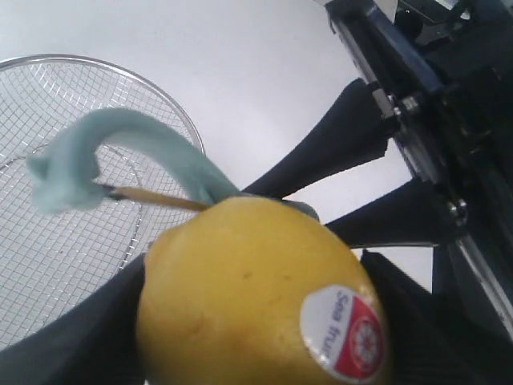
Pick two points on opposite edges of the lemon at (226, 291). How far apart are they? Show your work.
Actual span ≈ 5.3 cm
Edges: (143, 291), (374, 291)
Span in pixels = 374 - 143 = 231 px
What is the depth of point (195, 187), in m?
0.147
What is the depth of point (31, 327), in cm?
27.9
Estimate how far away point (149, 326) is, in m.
0.083
